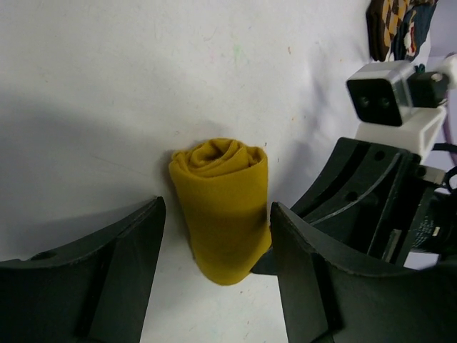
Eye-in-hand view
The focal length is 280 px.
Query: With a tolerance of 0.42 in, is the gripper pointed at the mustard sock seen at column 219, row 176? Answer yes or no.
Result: No.
